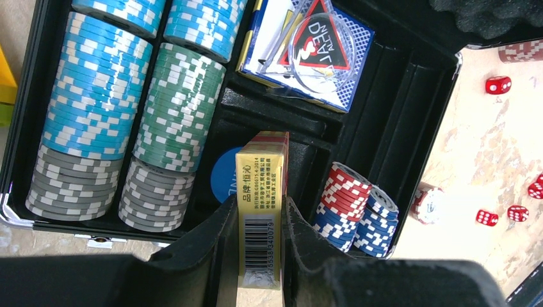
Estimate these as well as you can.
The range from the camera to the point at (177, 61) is 5.8 inches.
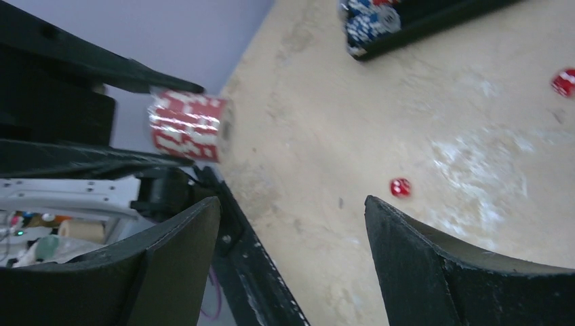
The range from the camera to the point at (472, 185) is 11.6 inches.
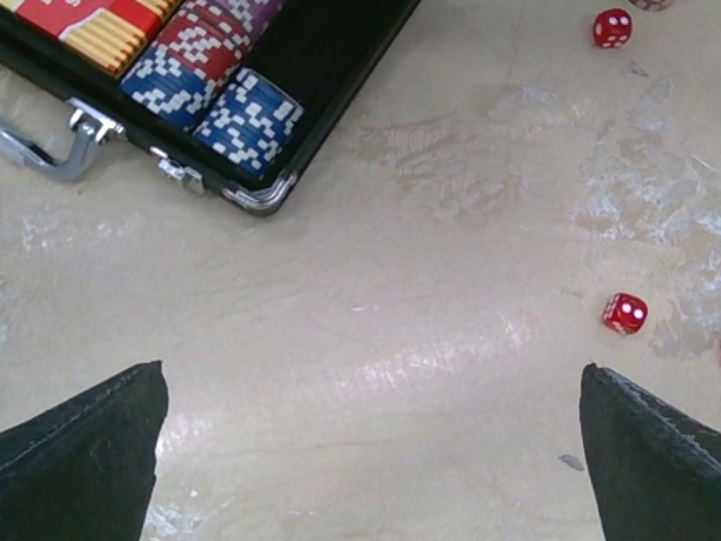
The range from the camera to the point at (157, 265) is 14.8 inches.
